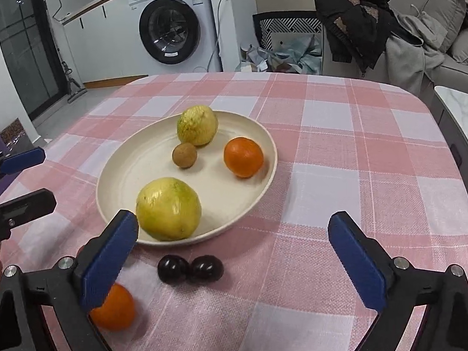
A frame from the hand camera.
> If you scanned the image starting at its left edge, which would you reach last, the orange at 244,159 or the green-yellow fruit at 169,208?
the orange
> Measuring horizontal pixel position from the image's left edge, is the green-yellow fruit at 169,208 farther from that edge than the orange at 244,159?
no
> Suppose a toy car drives from the cream plate at 144,159 straight to the photo's left side. Does it have to cross the middle of the photo?
no
